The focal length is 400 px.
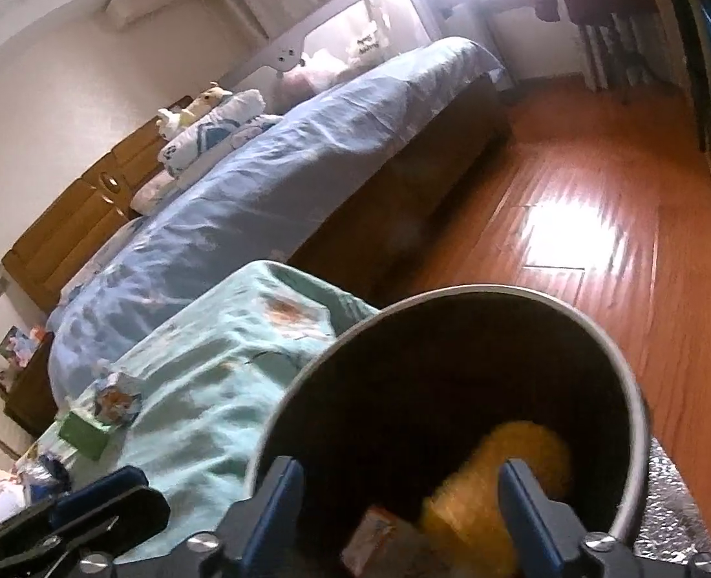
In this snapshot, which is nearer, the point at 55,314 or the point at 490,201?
the point at 490,201

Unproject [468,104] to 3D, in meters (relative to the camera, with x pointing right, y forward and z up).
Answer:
(0.402, 1.369, 0.719)

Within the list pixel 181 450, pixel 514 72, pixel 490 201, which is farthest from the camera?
pixel 514 72

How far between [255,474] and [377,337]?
11.4 cm

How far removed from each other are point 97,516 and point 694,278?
3.320 ft

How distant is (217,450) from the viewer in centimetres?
21.6

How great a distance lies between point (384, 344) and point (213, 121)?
1.81 meters

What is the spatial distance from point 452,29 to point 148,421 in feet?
6.59

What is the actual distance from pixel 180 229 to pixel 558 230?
0.94 meters

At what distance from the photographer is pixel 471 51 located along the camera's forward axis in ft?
4.46

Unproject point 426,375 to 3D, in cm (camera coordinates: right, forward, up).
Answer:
(4.7, 25.8, -5.7)

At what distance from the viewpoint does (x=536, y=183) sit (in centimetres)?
123.8

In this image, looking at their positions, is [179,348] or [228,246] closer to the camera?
[179,348]

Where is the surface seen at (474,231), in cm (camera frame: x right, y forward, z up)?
(35.9, 119.1, 18.4)

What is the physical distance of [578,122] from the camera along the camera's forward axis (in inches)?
58.30

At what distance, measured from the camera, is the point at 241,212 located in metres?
0.76

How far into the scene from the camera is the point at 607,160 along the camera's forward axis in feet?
3.80

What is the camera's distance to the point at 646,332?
25.14 inches

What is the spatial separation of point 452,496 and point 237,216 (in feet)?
2.23

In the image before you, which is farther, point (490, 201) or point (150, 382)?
point (490, 201)

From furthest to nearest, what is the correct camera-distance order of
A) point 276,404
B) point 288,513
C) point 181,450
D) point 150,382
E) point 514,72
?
1. point 514,72
2. point 150,382
3. point 276,404
4. point 181,450
5. point 288,513

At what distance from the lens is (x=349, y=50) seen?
71.75 inches

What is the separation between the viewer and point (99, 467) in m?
0.29
